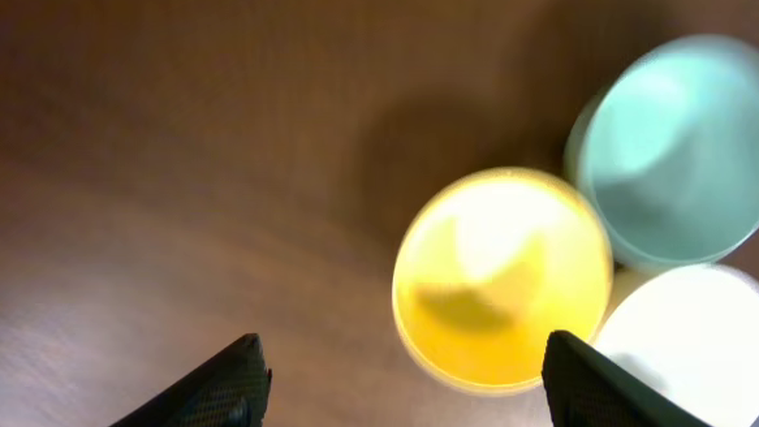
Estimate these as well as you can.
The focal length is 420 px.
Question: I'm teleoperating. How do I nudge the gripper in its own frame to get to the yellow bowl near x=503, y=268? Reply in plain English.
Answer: The hand-frame displacement from the fingertips to the yellow bowl near x=503, y=268 is 6.2cm to the right, 8.8cm down and 16.1cm forward.

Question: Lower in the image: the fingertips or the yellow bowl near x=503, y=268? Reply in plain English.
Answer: In the image, the fingertips appear lower than the yellow bowl near x=503, y=268.

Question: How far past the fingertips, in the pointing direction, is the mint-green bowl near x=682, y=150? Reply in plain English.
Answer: Only counting the approach direction, the mint-green bowl near x=682, y=150 is forward of the fingertip plane by 19.4cm.

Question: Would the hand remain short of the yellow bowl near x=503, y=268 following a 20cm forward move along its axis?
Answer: Nope

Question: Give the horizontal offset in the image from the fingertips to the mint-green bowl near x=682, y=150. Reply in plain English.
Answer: With respect to the gripper tips, the lateral displacement of the mint-green bowl near x=682, y=150 is 18.0cm to the right.

